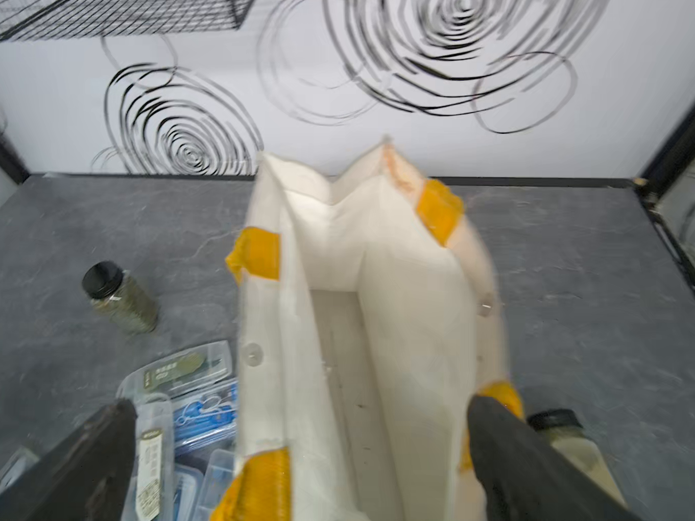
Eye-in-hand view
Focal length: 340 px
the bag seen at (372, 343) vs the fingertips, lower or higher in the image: Higher.
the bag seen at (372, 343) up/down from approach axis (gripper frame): 20.5 cm down.
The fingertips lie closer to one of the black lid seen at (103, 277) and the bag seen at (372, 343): the bag.
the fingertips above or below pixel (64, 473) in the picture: Above.
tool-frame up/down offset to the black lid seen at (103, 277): 14.6 cm down.
